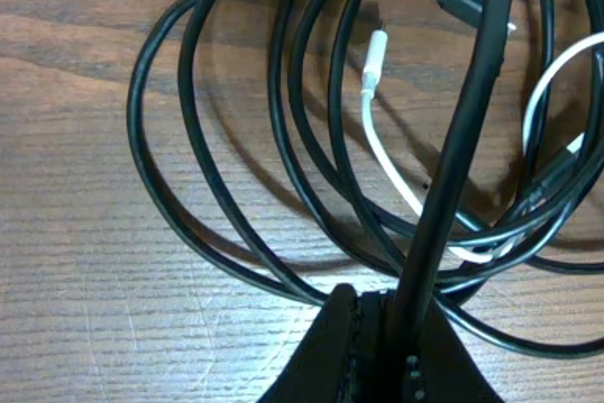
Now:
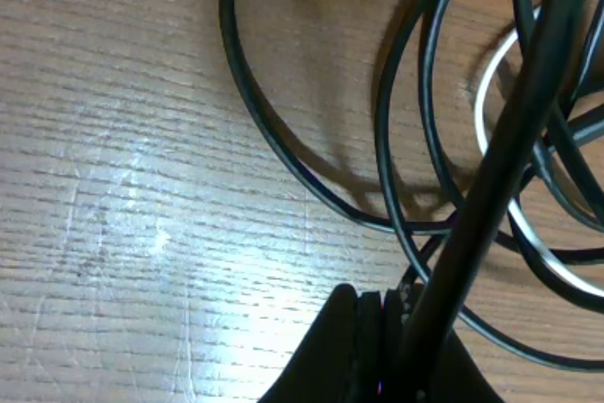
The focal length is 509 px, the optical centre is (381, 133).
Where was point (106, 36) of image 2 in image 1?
out of view
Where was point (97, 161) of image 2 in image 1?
[4, 315]
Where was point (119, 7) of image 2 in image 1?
out of view
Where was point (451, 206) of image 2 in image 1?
hidden
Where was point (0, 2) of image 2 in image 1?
out of view
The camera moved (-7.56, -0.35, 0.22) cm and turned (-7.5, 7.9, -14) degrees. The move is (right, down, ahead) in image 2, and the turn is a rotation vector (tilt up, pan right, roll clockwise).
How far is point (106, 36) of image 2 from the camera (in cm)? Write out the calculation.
Match in image 1: out of view, so can't triangulate
Depth by eye ≈ 14.9 cm
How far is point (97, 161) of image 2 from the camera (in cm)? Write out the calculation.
Match in image 1: (4, 315)
Lens distortion: too large to triangulate
Depth by eye ≈ 15.8 cm
